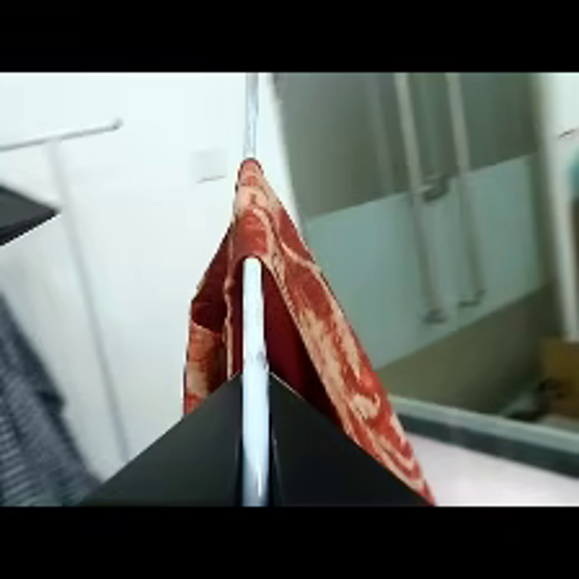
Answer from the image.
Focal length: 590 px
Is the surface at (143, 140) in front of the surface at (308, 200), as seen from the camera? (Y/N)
Y
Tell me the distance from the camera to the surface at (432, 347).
roughly 2.35 metres
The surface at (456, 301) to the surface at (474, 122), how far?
roughly 0.67 metres
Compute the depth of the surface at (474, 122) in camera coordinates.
roughly 2.15 metres
